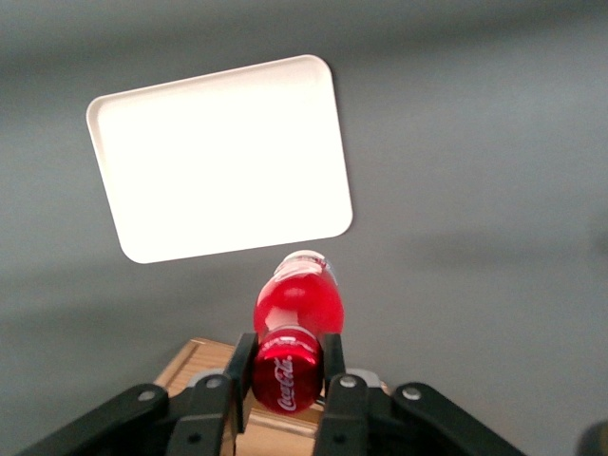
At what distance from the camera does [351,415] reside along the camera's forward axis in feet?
0.296

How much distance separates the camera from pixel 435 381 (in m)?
0.614

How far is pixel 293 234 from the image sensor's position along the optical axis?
0.575 m

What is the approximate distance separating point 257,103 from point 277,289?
41.2 cm

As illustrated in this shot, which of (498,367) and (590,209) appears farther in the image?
(498,367)

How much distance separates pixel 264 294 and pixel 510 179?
47.9 cm

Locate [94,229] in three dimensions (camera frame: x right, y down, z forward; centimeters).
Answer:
(-35.2, 0.2, 59.9)

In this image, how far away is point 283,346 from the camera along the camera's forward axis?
0.419 ft

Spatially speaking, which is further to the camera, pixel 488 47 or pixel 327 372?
pixel 488 47

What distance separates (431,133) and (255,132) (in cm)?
25.8

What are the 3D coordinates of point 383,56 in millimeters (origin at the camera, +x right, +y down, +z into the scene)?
(105, -241, 510)

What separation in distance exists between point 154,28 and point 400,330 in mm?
593

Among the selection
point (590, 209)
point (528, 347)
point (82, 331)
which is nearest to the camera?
point (590, 209)

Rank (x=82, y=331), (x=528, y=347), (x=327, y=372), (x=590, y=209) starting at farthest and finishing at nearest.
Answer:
(x=82, y=331) > (x=528, y=347) > (x=590, y=209) > (x=327, y=372)

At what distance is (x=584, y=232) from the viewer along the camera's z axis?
21.34 inches

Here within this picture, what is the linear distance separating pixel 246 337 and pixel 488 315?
543mm

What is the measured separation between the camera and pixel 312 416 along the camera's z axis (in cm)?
50.1

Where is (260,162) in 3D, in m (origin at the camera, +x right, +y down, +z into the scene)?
(-0.072, -0.099, 0.555)

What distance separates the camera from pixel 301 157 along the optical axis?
548 mm

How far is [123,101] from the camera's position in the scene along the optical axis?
0.550 m

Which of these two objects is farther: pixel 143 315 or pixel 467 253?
pixel 143 315

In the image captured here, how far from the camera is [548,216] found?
54.1 cm

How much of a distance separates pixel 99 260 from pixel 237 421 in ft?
1.938
